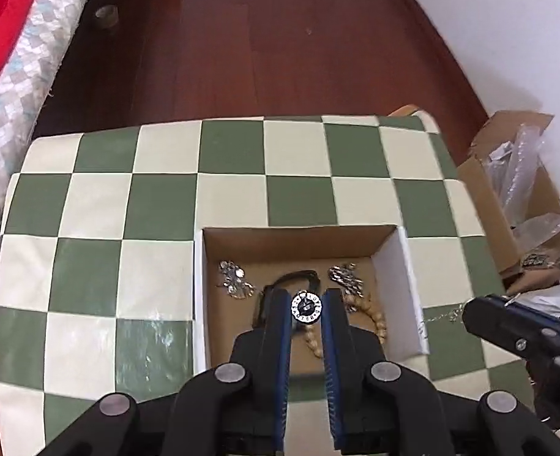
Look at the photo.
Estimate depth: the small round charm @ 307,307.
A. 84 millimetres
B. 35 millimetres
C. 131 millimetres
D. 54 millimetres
C.
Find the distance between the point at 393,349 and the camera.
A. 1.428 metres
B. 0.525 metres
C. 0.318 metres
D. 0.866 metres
C.
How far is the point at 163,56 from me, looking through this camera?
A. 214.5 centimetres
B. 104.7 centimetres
B.
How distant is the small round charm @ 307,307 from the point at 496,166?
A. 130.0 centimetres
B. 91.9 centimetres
B.
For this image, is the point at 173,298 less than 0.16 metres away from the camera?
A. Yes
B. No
B.
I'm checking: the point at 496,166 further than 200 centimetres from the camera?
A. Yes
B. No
B.
